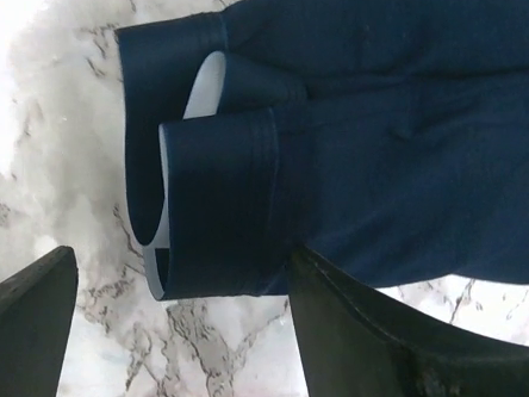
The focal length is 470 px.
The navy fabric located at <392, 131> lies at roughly 141 mm from the camera.
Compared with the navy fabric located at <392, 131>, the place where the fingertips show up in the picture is lower.
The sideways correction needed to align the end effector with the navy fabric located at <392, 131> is 65 mm right.
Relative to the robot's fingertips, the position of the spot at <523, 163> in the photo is higher.
